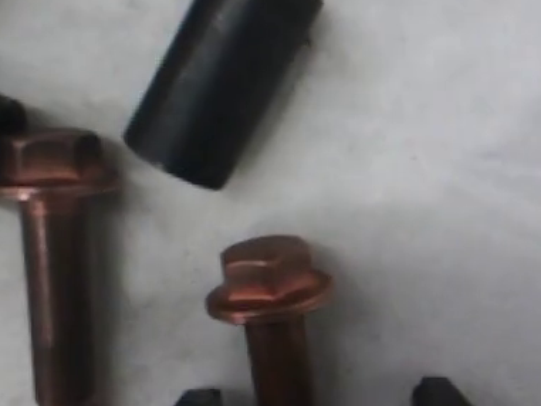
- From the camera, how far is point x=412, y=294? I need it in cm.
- Maybe 11.9 centimeters.
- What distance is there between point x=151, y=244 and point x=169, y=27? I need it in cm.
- roughly 3.6 centimeters
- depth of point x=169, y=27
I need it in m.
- About 0.115 meters from the camera.
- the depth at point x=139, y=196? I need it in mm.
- About 120 millimeters from the camera.
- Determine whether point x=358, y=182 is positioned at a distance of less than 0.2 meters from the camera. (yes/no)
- Yes
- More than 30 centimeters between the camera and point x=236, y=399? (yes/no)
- No
